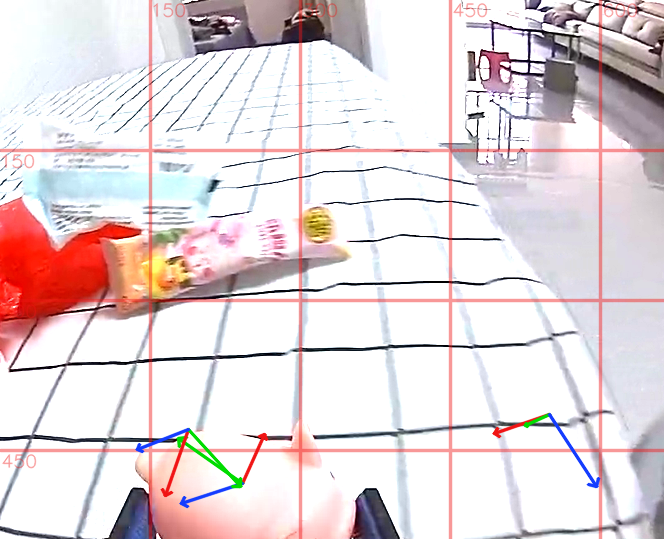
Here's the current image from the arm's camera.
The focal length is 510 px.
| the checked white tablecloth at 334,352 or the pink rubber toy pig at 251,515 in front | The pink rubber toy pig. |
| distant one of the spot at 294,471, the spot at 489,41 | The spot at 489,41. |
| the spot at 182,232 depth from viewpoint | 269 mm. |
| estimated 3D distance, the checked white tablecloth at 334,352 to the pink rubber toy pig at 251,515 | 129 mm. |
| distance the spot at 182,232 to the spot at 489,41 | 5057 mm. |
